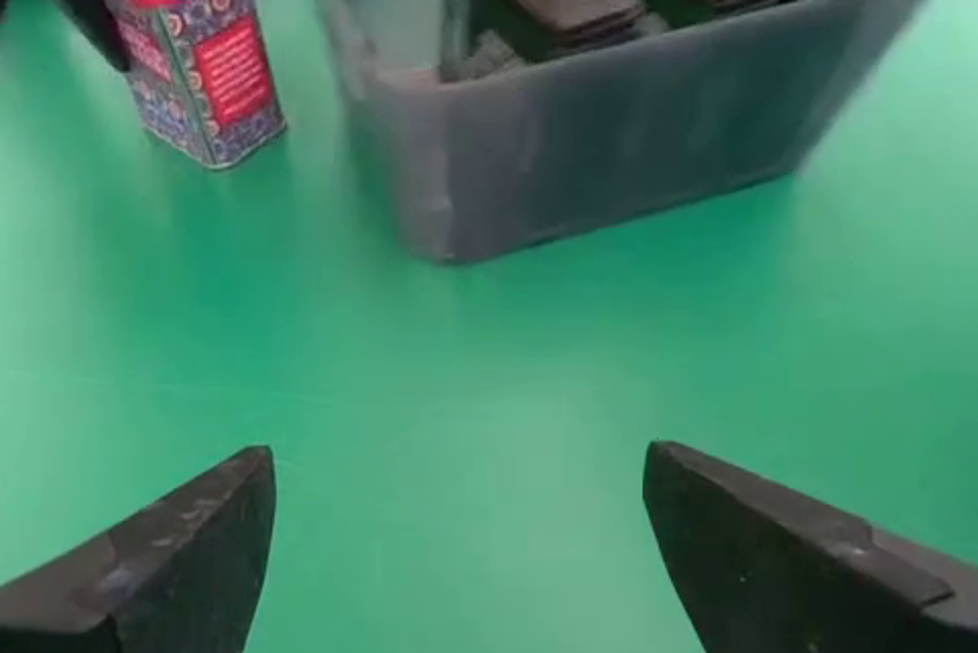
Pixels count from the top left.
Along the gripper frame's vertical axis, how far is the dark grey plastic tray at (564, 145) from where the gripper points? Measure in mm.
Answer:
Up: 48 millimeters.
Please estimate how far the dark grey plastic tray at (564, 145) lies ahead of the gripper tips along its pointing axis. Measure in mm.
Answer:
132 millimeters.
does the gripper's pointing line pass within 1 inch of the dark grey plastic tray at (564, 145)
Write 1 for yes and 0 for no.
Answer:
0
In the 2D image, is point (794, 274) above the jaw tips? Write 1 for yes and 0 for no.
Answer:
1.
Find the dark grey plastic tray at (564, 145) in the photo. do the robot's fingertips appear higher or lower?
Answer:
Lower.
